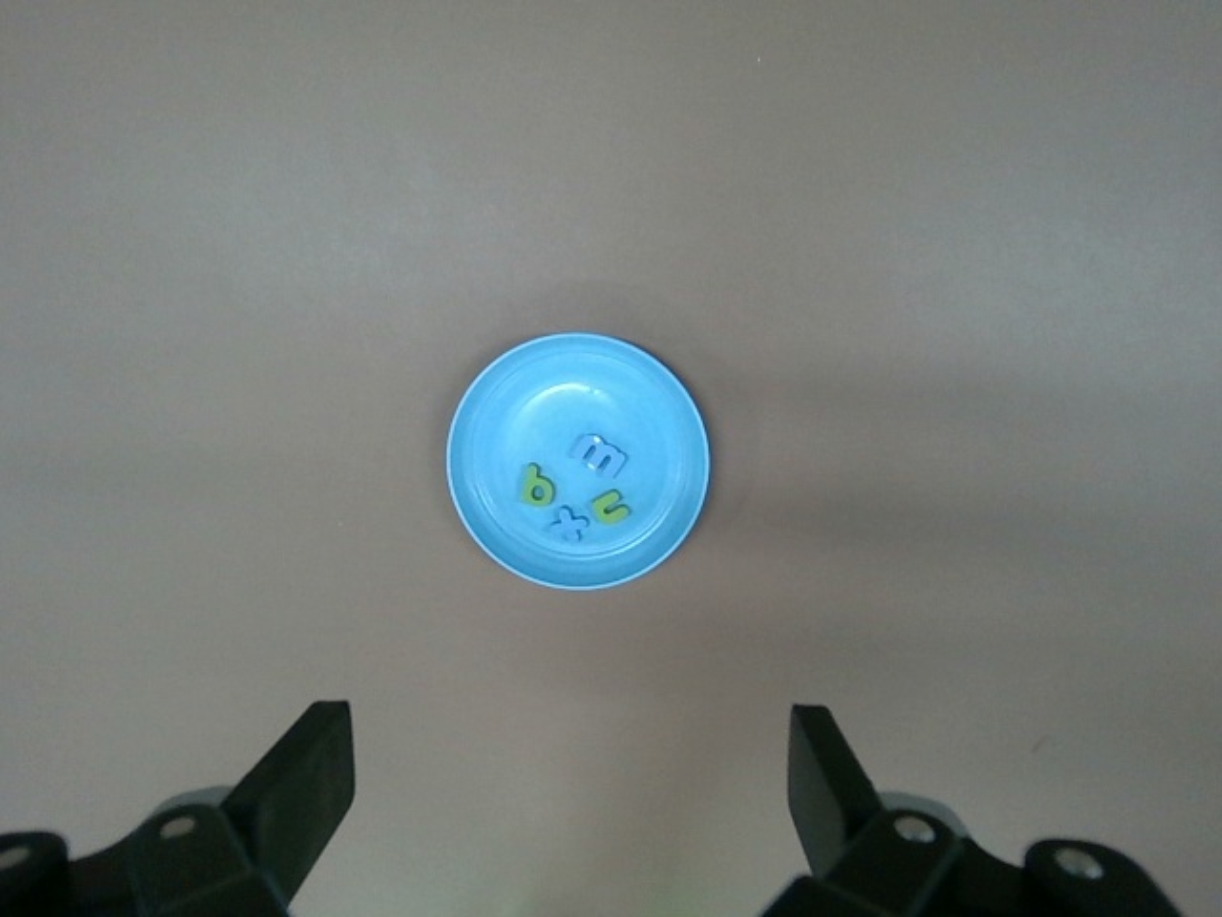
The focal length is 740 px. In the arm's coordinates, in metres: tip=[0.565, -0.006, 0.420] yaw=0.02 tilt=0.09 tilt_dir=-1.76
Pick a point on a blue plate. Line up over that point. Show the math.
Blue plate: at (579, 444)
Going straight down, the gripper lands at: (614, 450)
Error right in the image ≈ -0.027 m
Error up in the image ≈ 0.005 m
Image right, in the arm's axes = (cos(yaw), sin(yaw)) = (cos(0.02), sin(0.02)) = (1.000, 0.020)
Image up, in the arm's axes = (-sin(yaw), cos(yaw)) = (-0.020, 1.000)
Move = error right · image right + error up · image up = -0.027 · (1.000, 0.020) + 0.005 · (-0.020, 1.000) = (-0.027, 0.004) m
Target = tip + move = (0.565, -0.006) + (-0.027, 0.004) = (0.538, -0.002) m
Distance to move = √((-0.027)² + 0.004²) = 0.027 m
Lined up already (within 0.02 m)? 0.027 ≥ 0.02, so no
